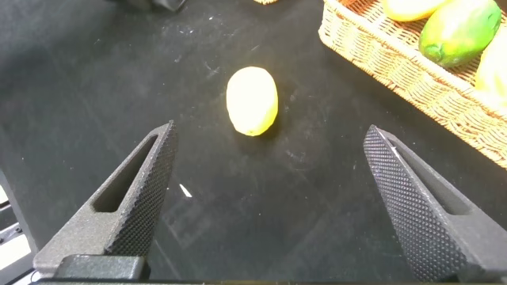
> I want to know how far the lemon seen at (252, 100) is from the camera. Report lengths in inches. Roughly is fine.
11
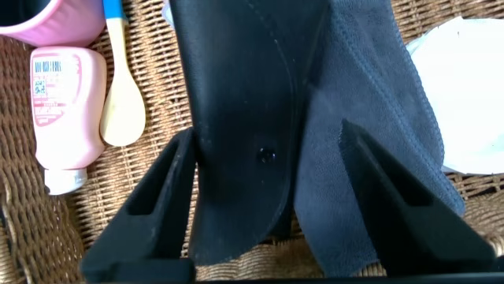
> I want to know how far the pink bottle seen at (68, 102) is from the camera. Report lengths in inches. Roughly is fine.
7
